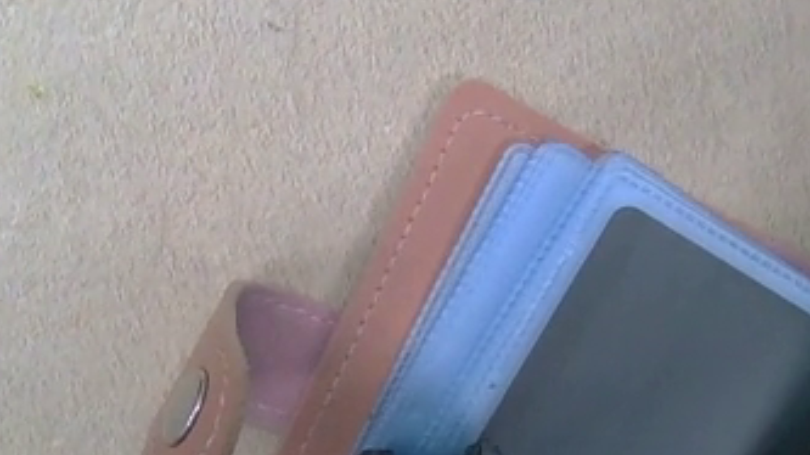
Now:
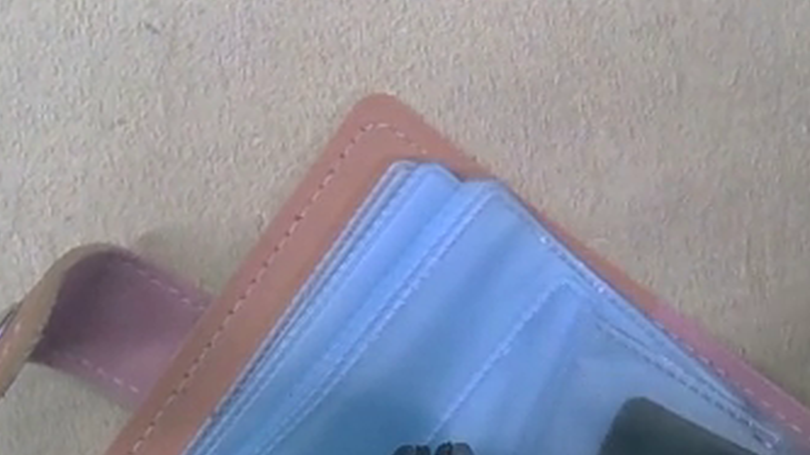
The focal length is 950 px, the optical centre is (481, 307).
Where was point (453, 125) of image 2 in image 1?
[575, 90]
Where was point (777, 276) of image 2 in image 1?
out of view
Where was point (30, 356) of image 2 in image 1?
moved
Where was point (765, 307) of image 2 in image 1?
out of view
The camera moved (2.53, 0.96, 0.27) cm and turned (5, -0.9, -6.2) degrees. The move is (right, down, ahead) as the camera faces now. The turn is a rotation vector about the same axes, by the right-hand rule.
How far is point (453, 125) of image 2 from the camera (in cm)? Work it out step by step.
In image 1: (575, 90)
Lens distortion: small
Corrected for the turn = (575, 90) rotated by (-5, 0.9, 6.2) degrees = (607, 187)
Parallax in x = 607 - 453 = 154 px
Pixels from centre = 607 - 481 = 126 px
Depth = (focal length * move right - pixels from centre * move ahead) / parallax = (950 * 2.53 - 126 * 0.27) / 154 = (2403.5 - 34.02) / 154 = 2369.48 / 154 = 15.4 cm
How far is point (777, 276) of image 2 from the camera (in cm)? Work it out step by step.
In image 1: out of view, so can't triangulate
Depth ≈ 16.8 cm
